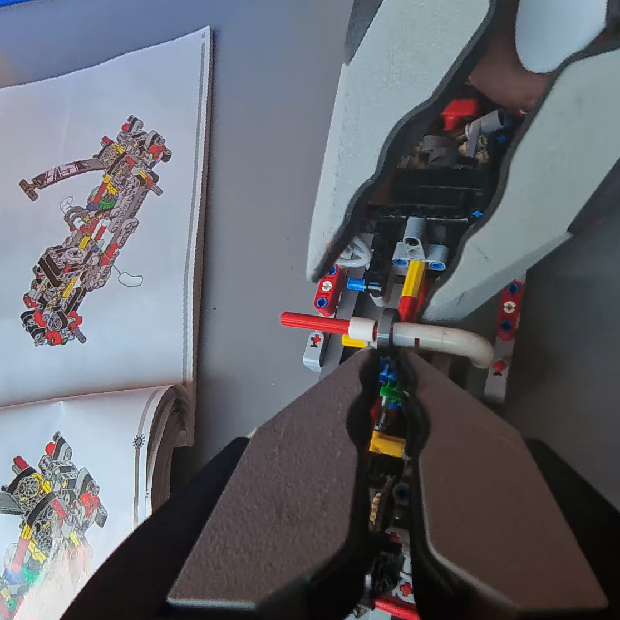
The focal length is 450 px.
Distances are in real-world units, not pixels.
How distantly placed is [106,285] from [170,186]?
6.9 cm

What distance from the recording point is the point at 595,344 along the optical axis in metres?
0.169

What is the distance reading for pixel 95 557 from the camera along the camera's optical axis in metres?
0.194

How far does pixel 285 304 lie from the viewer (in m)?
0.239

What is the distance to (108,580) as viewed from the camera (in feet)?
0.221

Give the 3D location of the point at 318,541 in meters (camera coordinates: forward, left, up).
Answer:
(0.068, -0.001, -0.038)

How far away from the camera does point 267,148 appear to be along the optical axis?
0.288m

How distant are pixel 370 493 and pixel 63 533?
0.149m

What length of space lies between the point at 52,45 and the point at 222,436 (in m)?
0.341

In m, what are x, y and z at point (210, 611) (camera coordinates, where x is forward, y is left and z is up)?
(0.060, 0.014, -0.043)

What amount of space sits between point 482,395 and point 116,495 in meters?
0.161

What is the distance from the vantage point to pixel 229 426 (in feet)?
0.727

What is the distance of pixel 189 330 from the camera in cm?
24.9

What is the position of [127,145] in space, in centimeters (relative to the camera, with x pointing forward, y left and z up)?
(33.0, 10.8, 9.5)

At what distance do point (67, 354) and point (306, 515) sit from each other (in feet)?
0.779

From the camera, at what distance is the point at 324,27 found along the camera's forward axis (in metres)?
0.310

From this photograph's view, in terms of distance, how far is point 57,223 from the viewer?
32.5 cm
